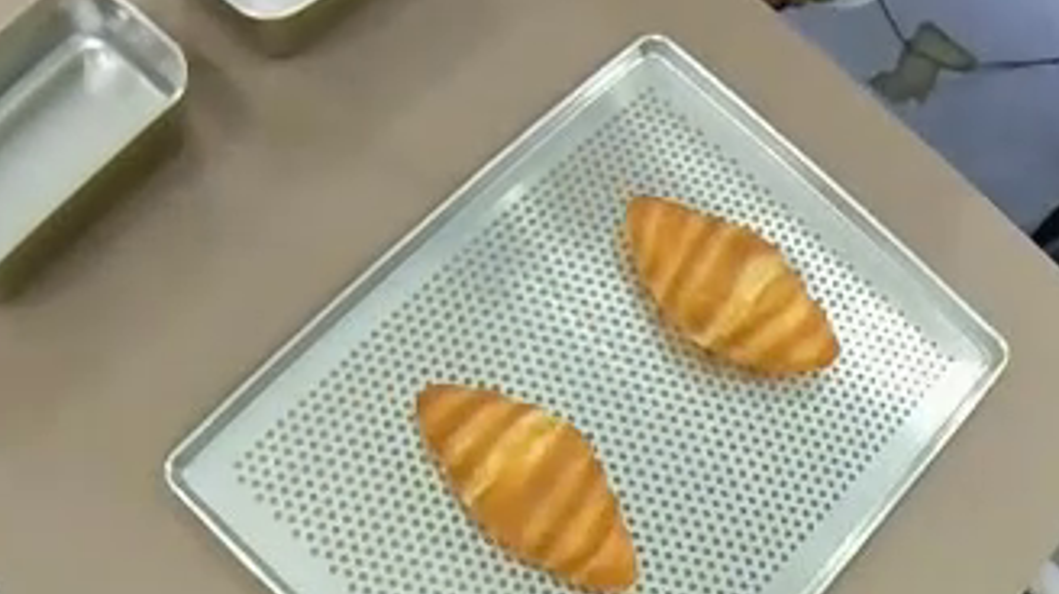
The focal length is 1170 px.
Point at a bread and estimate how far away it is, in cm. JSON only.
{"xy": [527, 489], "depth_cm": 58.6}
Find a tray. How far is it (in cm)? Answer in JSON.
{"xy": [886, 376], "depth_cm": 68.9}
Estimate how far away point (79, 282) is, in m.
0.616
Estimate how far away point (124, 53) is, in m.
0.632
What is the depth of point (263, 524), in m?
0.602
